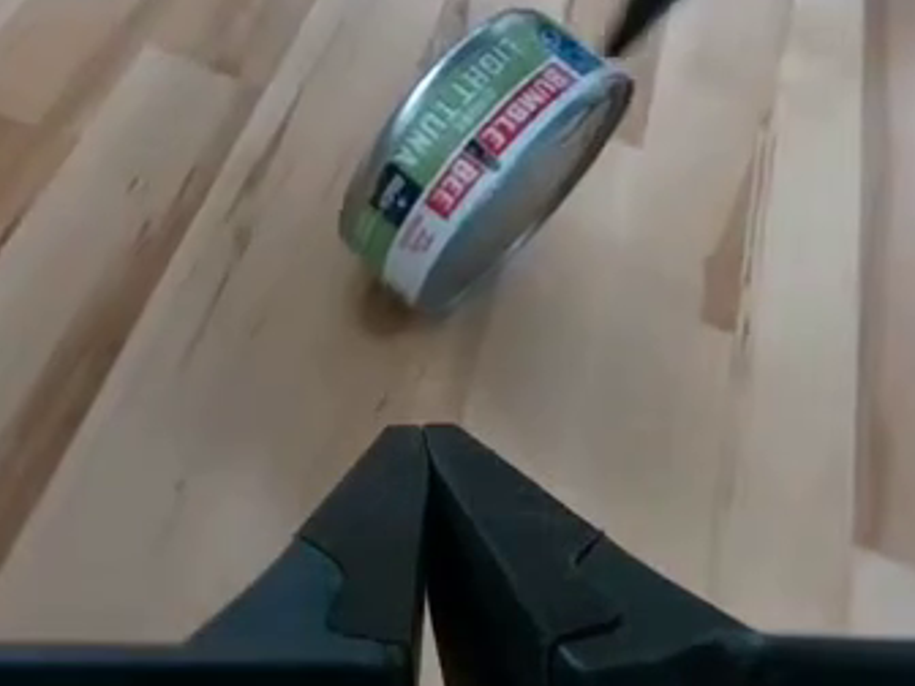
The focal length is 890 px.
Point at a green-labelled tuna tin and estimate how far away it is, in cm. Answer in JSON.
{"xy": [496, 132], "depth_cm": 20.7}
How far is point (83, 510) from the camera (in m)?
0.222
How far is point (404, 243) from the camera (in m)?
0.222
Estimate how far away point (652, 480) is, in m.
0.259
